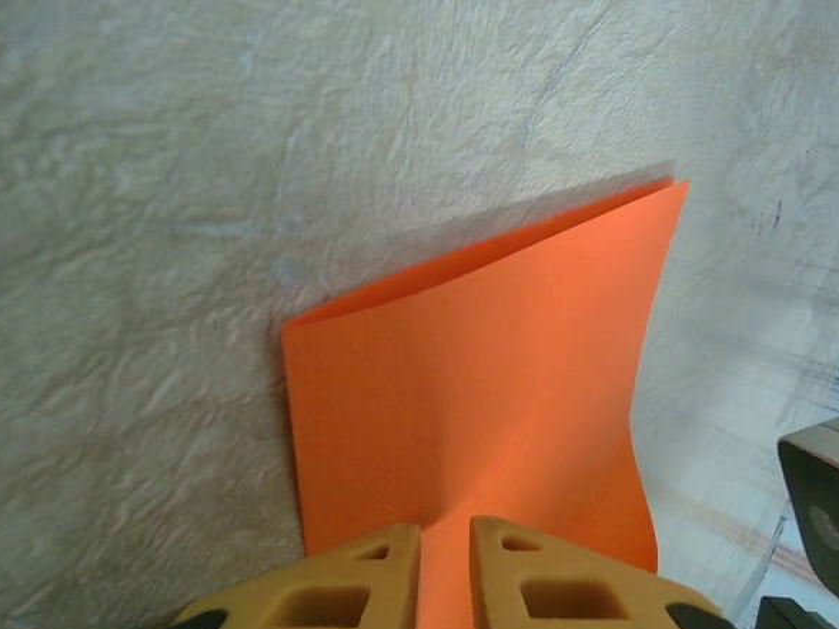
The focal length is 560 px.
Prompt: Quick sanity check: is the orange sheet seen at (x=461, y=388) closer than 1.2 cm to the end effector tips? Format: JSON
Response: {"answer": false}

